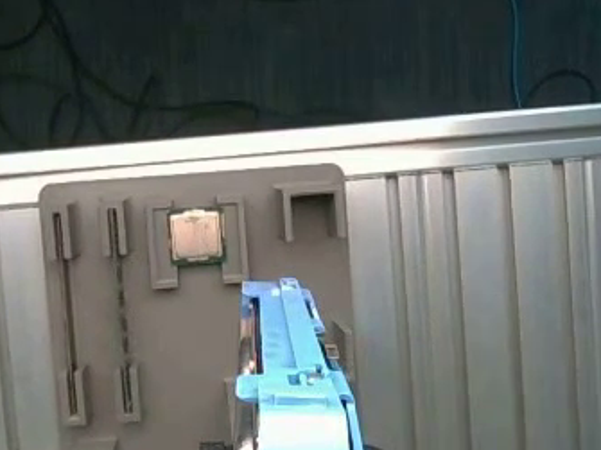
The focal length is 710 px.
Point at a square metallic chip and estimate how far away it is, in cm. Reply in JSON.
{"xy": [196, 228], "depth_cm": 47.1}
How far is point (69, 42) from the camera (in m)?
1.299
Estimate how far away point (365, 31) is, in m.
1.320
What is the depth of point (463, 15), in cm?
132.6
